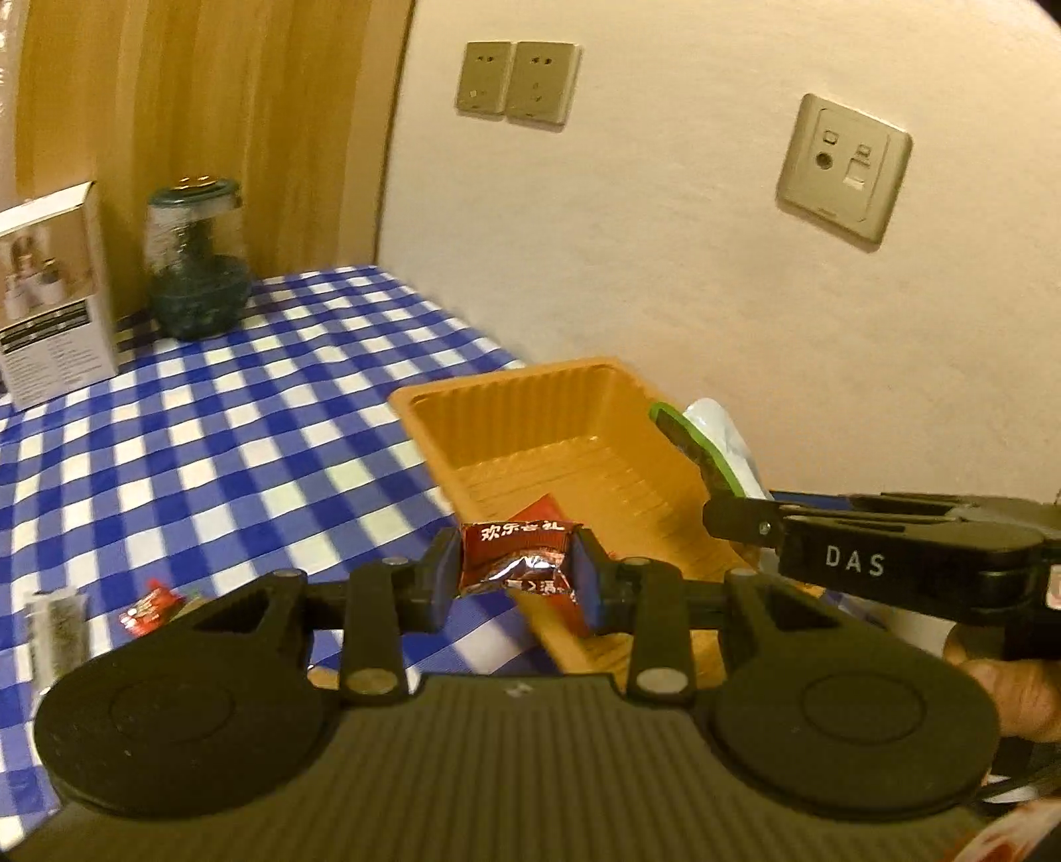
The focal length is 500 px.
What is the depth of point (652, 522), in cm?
37.0
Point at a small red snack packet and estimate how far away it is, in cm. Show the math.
Position in the image: (506, 555)
Endpoints: (517, 522), (517, 589)
Size in pixels = 589 - 522 = 67 px
Real size ~ 2.1 cm
Distance from the camera = focal length * real size / size in pixels = 500 * 2.1 / 67 = 15.7 cm
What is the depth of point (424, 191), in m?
0.583
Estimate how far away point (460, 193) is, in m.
0.535
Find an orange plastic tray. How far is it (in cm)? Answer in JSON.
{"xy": [569, 432], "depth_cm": 43.2}
